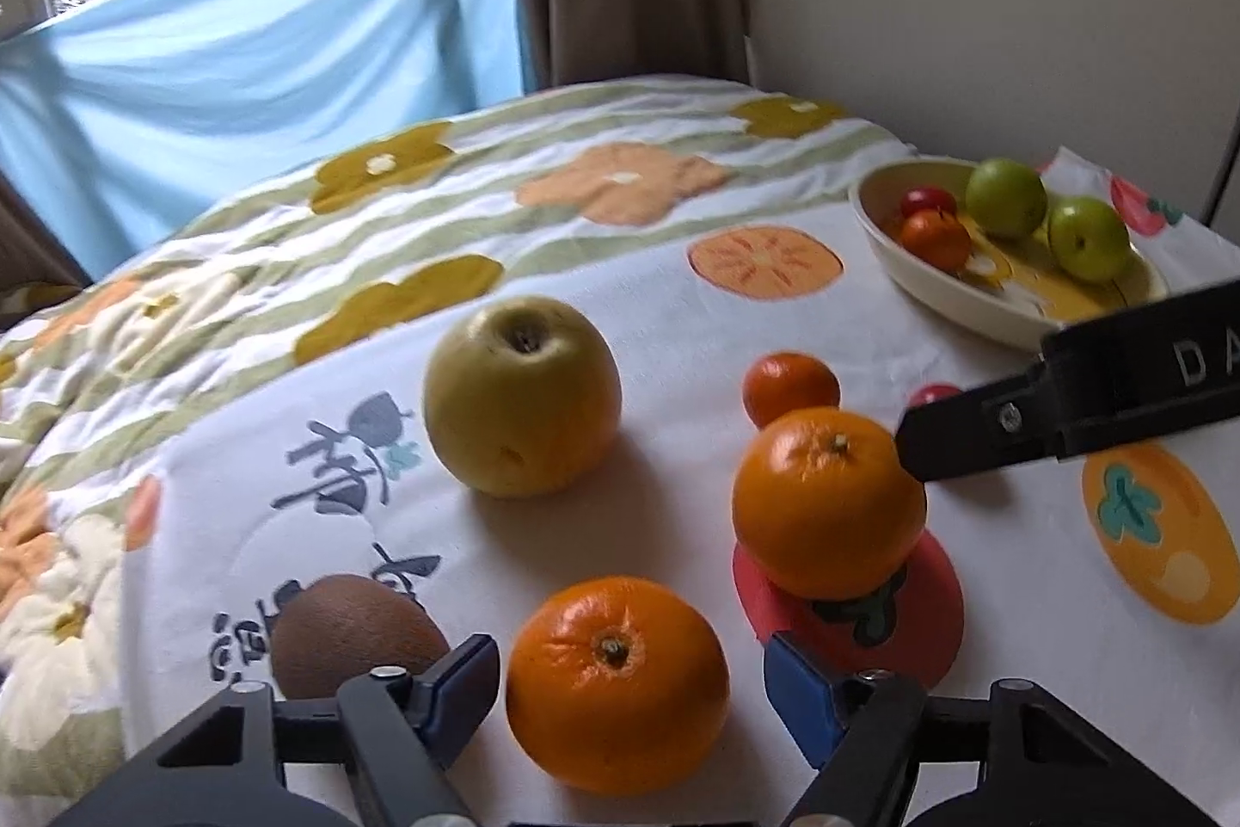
Input: Tracing a straight line with your finger from the yellow-green apple toward the small mandarin at column 792, row 387, do you move right or left?
Output: right
Input: When passing the small mandarin at column 792, row 387 over to the yellow-green apple, does the object travel leftward in the photo?
Output: yes
Input: Scanning the photo from its right edge to its left, does the centre come before or after the brown kiwi?
Output: before
Input: If the robot must leave behind whichever item appears nearer the top of the photo, which of the brown kiwi or the small mandarin at column 792, row 387 does it take?
Output: the brown kiwi
